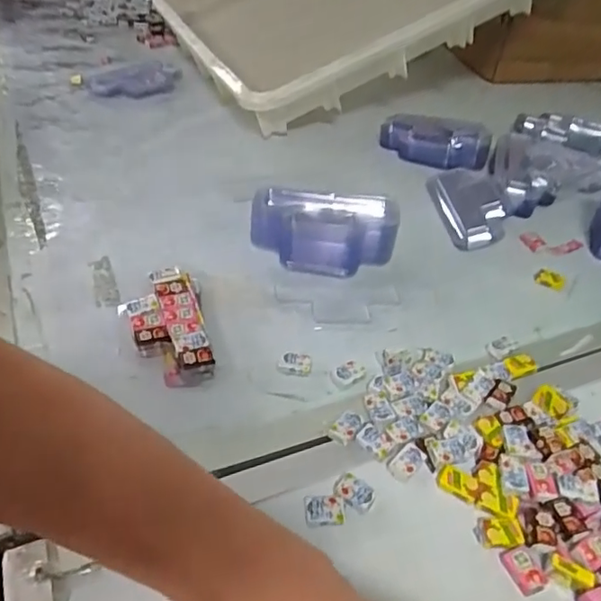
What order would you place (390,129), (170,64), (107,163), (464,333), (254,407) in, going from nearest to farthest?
(254,407) < (464,333) < (107,163) < (390,129) < (170,64)

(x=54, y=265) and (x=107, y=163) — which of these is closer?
(x=54, y=265)

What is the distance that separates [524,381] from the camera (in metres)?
0.486

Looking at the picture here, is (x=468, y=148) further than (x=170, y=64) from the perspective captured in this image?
No

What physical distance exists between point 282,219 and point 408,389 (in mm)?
211

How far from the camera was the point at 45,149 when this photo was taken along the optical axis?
2.400ft

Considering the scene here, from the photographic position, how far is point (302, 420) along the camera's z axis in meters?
0.441

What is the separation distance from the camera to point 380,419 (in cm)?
43.5

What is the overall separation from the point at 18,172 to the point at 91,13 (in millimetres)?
531

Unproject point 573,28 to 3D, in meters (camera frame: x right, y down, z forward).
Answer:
(0.435, -0.434, 0.931)

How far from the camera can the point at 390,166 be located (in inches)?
29.87

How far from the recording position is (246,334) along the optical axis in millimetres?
498

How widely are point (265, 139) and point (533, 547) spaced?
0.594 m

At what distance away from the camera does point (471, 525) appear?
384mm

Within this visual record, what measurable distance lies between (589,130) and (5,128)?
0.792 metres

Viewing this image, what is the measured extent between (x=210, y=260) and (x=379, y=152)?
1.087ft

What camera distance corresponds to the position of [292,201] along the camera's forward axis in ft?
1.874

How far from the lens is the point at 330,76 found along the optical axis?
744mm

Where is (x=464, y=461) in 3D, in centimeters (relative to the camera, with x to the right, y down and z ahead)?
(11.6, 11.4, 41.4)

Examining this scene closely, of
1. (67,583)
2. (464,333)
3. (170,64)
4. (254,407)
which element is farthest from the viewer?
(170,64)

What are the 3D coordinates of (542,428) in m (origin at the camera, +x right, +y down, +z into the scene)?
(0.180, 0.095, 0.434)

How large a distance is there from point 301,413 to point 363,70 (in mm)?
506

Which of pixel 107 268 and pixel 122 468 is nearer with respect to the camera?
pixel 122 468
